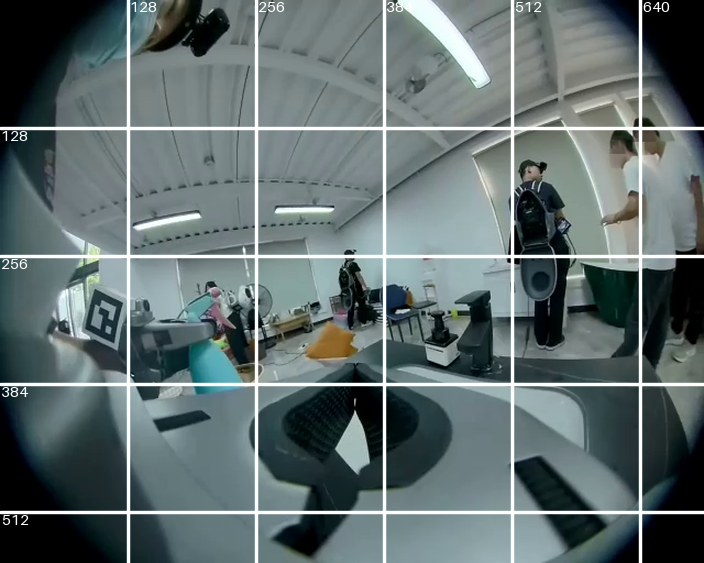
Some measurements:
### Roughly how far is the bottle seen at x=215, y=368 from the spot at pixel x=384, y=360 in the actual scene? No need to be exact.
0.5 m

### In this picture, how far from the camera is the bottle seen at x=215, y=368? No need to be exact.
0.2 m

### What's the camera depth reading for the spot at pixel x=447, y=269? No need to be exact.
2.7 m

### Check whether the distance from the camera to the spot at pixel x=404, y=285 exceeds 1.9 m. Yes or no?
Yes

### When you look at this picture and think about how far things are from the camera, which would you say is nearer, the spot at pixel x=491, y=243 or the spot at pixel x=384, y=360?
The spot at pixel x=384, y=360

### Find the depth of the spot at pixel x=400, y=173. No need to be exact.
2.8 m

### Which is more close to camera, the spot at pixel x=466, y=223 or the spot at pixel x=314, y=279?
The spot at pixel x=466, y=223

